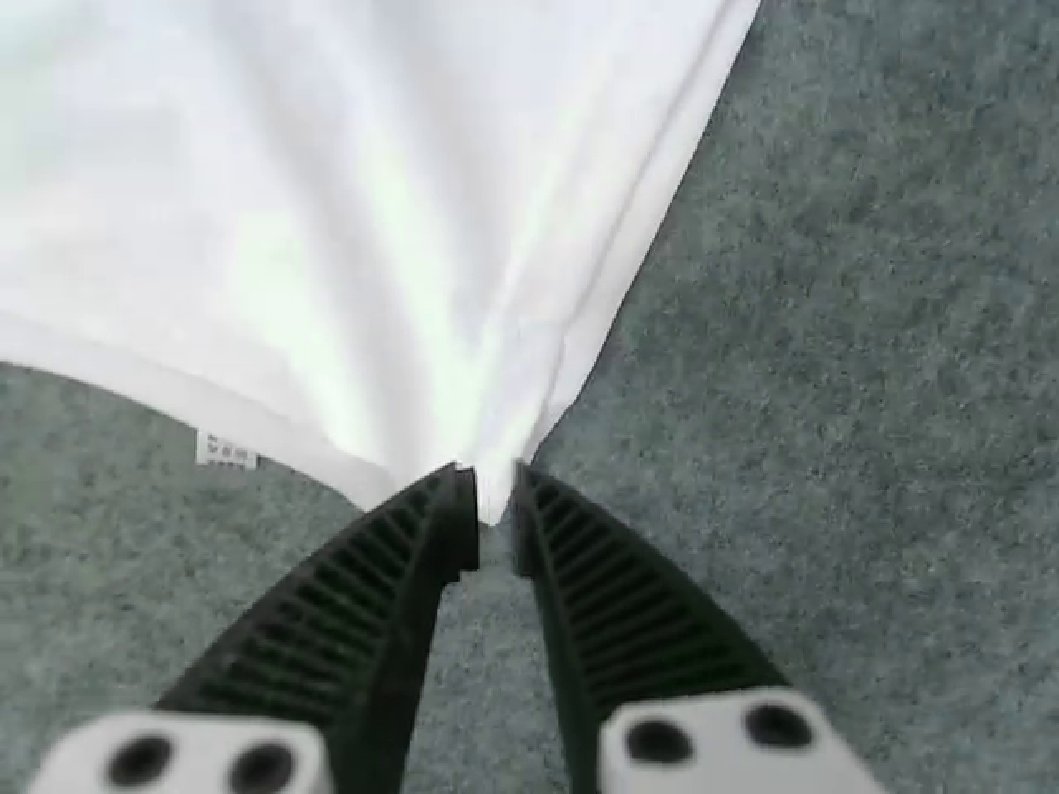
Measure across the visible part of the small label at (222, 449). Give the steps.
Real size ≈ 1.3 cm
Edge pixels: (196, 447), (257, 453)
Apparent size = sqrt((257 - 196)^2 + (453 - 447)^2) = 61 px
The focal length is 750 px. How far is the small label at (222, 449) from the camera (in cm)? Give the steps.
Distance from the camera = focal length * real size / apparent size = 750 * 1.3 / 61 = 16.0 cm
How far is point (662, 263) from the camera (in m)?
0.174
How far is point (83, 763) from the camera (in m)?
0.069
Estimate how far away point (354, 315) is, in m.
0.162
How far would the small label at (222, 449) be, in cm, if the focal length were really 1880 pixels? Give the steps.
Distance from the camera = focal length * real size / apparent size = 1880 * 1.3 / 61 = 40.1 cm
